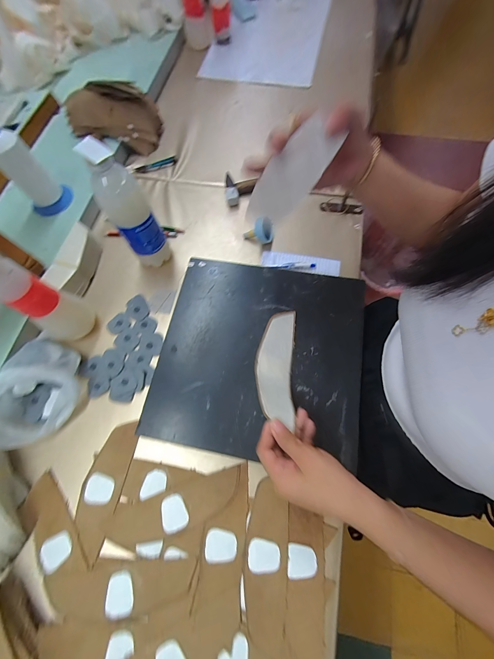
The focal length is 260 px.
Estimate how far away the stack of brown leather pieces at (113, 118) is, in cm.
57.5
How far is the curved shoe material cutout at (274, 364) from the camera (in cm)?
37.5
